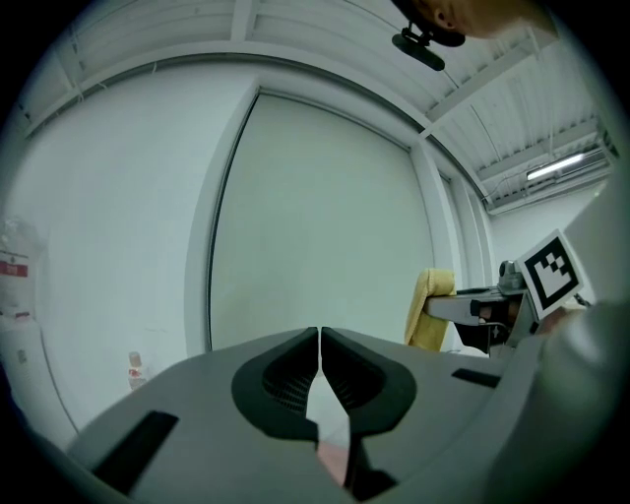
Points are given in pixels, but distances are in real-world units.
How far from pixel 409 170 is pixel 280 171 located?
1.341m

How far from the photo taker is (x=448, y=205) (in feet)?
3.820

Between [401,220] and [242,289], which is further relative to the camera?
[401,220]

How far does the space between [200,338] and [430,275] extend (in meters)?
0.687

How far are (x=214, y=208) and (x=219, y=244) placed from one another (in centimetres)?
16.4

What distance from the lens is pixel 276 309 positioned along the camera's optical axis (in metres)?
0.590

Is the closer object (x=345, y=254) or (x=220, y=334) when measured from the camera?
(x=220, y=334)

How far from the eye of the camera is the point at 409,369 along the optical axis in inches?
1.98

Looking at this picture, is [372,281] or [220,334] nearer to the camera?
[220,334]

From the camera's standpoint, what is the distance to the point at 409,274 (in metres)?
0.950

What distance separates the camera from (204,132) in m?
0.437

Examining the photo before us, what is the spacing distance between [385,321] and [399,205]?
2.795ft

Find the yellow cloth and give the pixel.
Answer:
[425,333]

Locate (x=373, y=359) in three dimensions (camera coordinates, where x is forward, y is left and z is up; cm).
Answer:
(6.2, -2.8, -5.3)

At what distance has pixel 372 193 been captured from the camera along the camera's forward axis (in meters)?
0.946

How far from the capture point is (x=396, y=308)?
0.843 metres

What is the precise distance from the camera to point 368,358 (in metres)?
0.064

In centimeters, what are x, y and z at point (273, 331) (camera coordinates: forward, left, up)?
(56.6, 18.4, -32.3)
